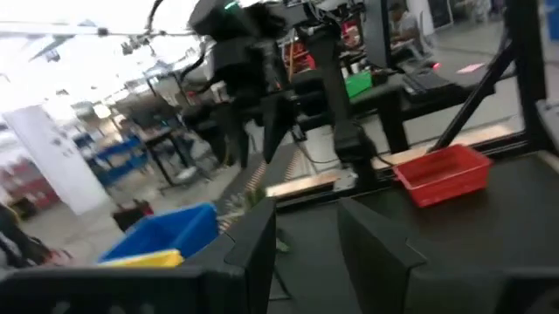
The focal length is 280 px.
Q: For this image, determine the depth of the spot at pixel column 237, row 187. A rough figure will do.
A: Roughly 350 centimetres.
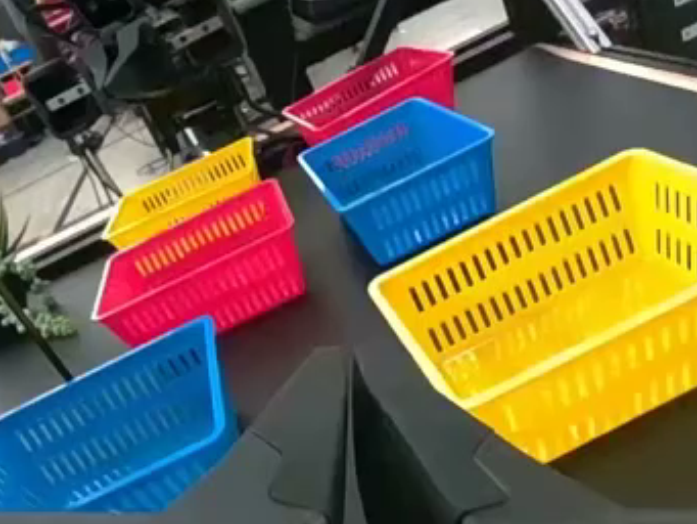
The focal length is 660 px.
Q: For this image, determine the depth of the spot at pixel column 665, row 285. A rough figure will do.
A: Roughly 40 centimetres.
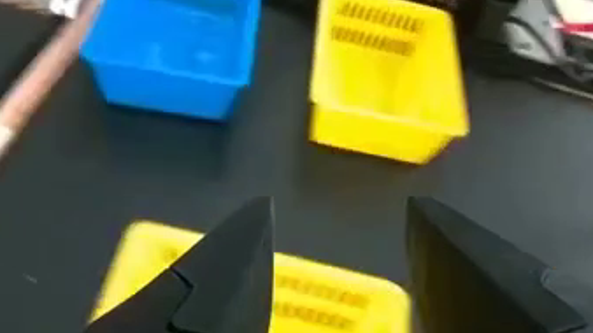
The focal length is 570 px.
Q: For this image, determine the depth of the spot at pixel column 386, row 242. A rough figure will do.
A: Roughly 41 centimetres.
